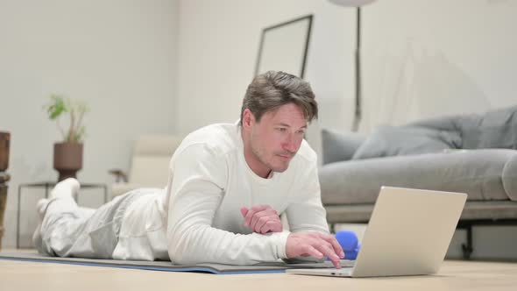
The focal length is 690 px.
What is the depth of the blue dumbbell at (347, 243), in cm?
260.2
